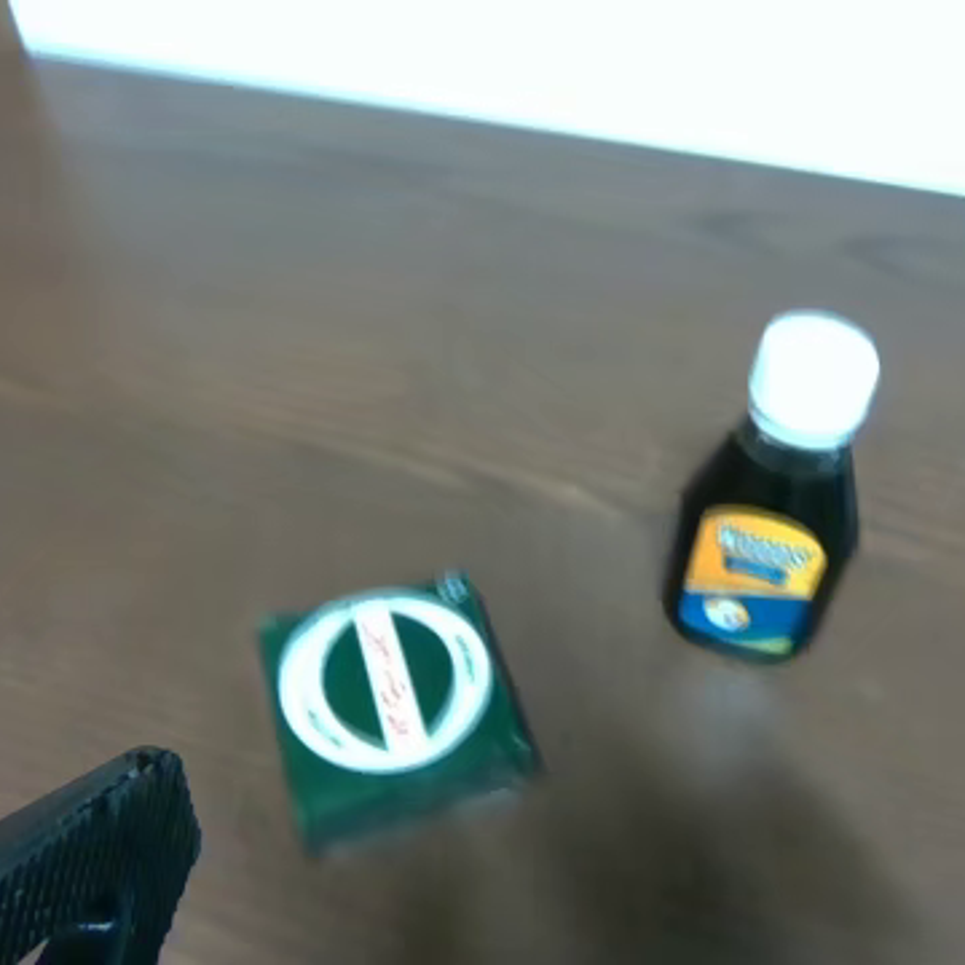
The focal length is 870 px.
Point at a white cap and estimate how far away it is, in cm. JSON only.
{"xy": [818, 360], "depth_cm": 22.0}
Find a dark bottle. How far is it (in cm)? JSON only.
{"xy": [765, 545], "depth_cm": 24.9}
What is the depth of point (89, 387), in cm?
36.2
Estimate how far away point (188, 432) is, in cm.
34.6
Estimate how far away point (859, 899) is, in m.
0.231
